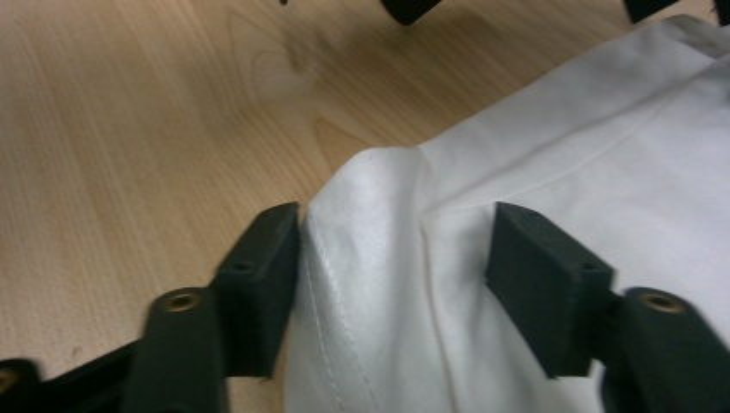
Relative to the camera, is the spot at (696, 303) farther off than the spot at (698, 181)? -> No.
Which of the two, the spot at (90, 47) or the spot at (677, 217), is further from the camera? -> The spot at (90, 47).
Where along the depth axis is the spot at (176, 162), counting from the camera? -> Roughly 126 mm.
I want the depth gap: how far behind the spot at (453, 212) is the spot at (419, 38)? -> Roughly 55 mm.
